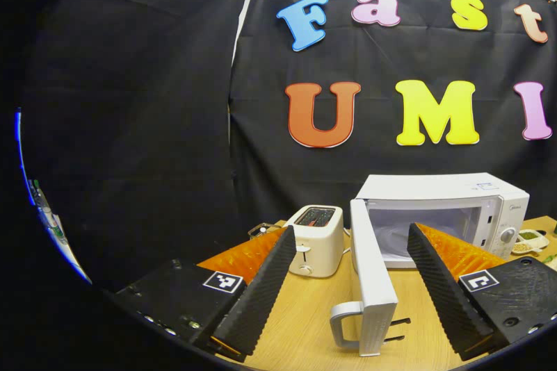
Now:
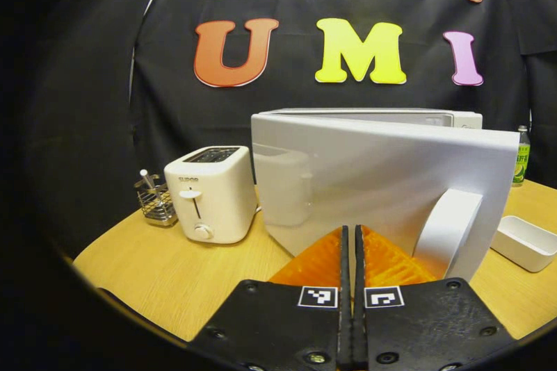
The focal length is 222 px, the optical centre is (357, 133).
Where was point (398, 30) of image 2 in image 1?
[471, 87]
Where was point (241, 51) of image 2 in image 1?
[329, 114]
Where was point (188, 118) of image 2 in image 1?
[285, 171]
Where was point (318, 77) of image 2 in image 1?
[399, 140]
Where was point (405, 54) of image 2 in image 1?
[478, 112]
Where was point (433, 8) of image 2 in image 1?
[502, 58]
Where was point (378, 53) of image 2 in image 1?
[453, 114]
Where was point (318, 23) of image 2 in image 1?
[397, 86]
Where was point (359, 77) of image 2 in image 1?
[436, 139]
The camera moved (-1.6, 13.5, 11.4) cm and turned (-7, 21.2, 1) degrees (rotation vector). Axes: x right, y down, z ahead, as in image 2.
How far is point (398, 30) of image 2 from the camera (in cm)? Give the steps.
In image 1: (471, 87)
Lens distortion: too large to triangulate
Depth by eye ~ 77.4 cm
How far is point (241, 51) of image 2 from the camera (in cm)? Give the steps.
In image 1: (329, 114)
Lens distortion: too large to triangulate
Depth by eye ~ 62.8 cm
